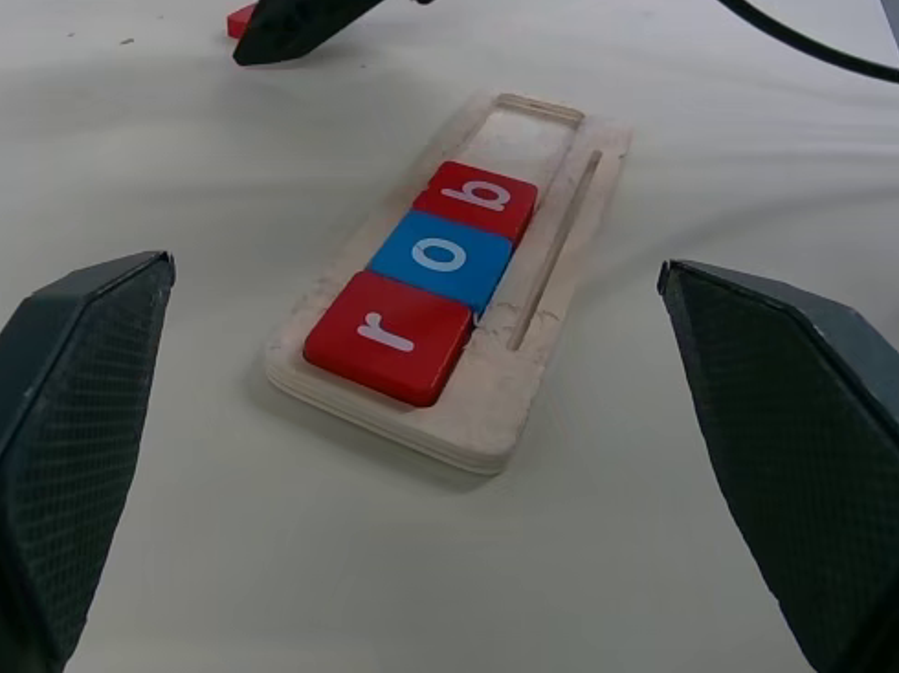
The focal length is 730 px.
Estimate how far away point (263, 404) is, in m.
0.178
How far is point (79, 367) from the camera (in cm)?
7.0
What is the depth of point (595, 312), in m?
0.211
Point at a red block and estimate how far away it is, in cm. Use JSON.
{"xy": [388, 334], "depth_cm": 18.1}
